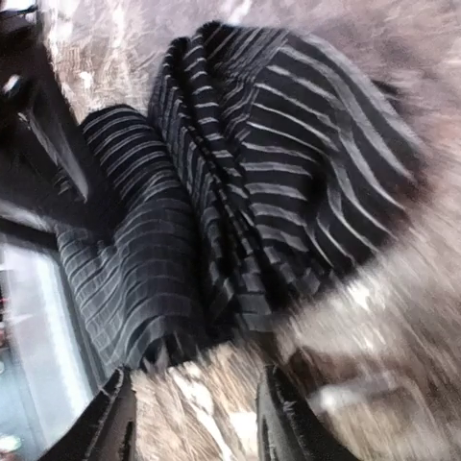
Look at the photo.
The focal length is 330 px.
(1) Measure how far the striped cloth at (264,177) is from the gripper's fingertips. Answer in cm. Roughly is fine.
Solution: 7 cm.
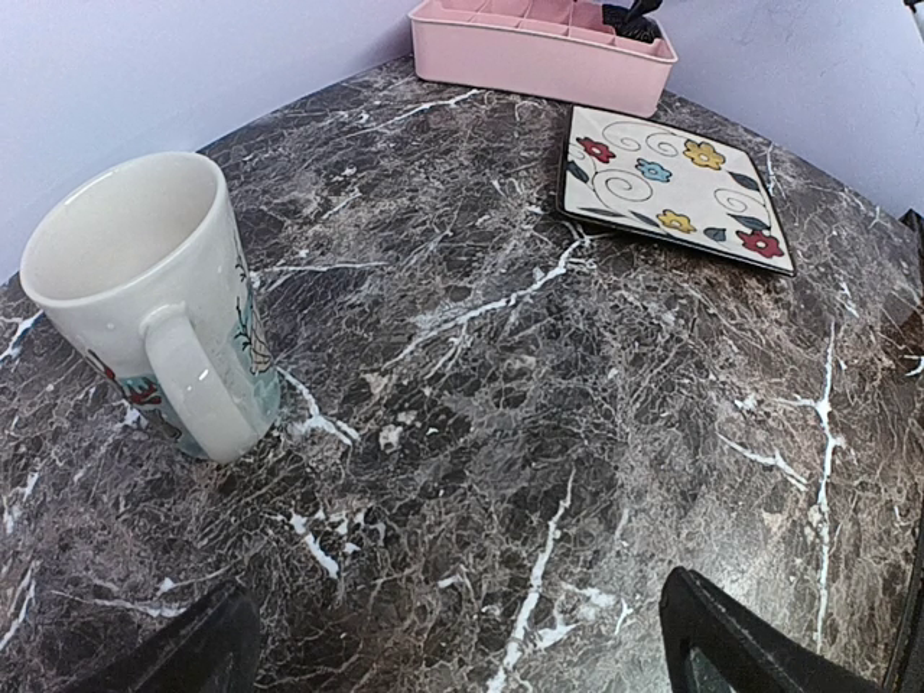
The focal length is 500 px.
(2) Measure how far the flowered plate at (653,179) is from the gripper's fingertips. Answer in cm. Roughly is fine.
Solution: 42 cm.
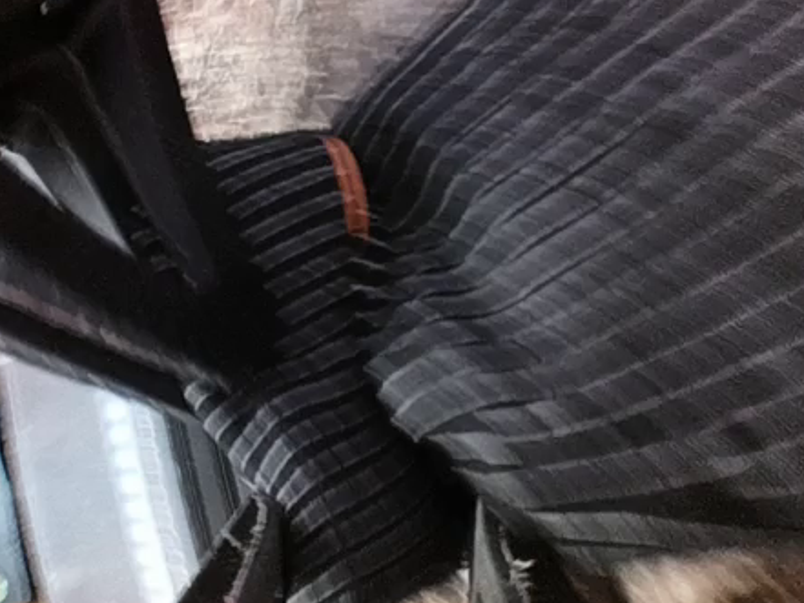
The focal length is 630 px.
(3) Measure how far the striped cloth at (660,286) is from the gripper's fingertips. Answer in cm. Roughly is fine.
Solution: 6 cm.
